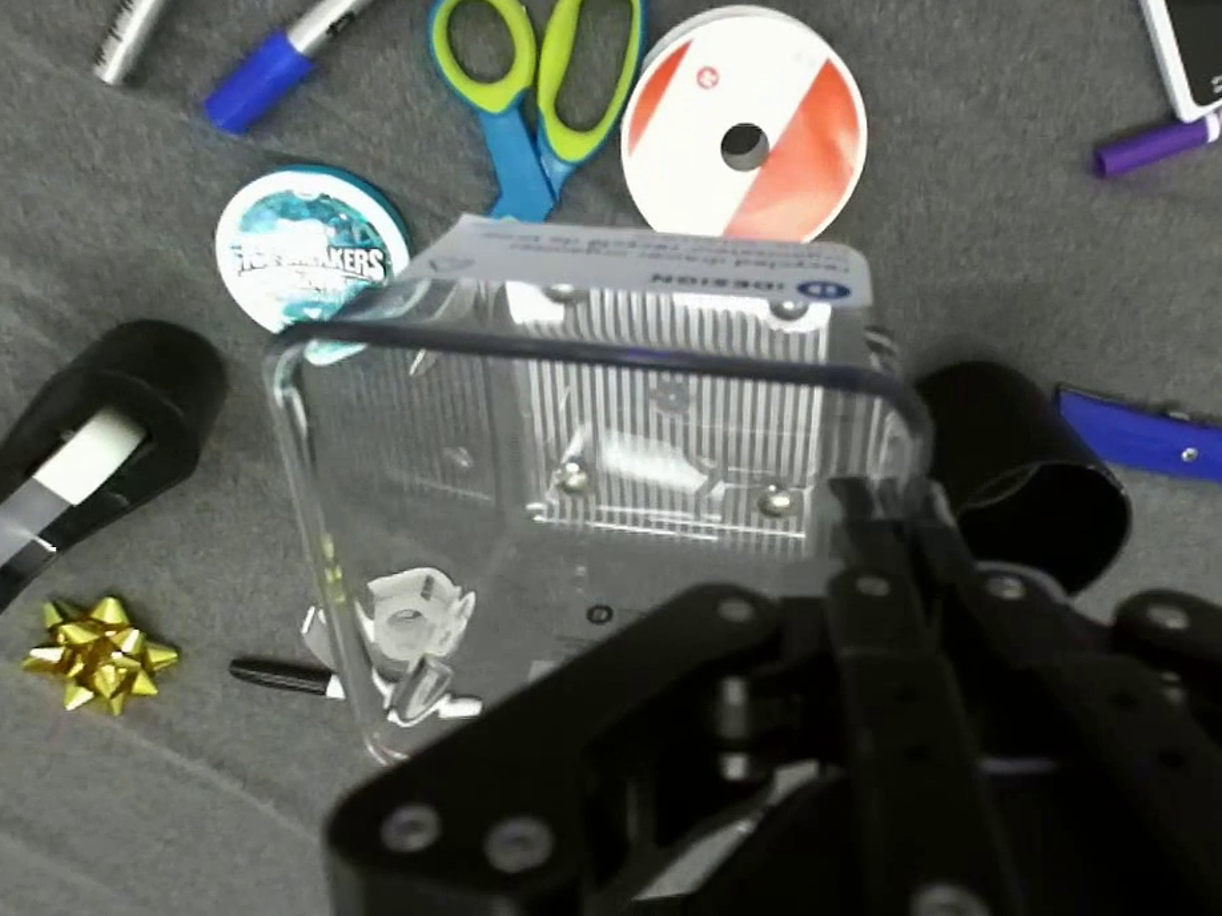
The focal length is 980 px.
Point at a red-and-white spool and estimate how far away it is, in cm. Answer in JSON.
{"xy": [739, 68], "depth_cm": 38.2}
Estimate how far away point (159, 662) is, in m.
0.524
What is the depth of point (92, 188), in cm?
40.3
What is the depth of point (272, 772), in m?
0.594
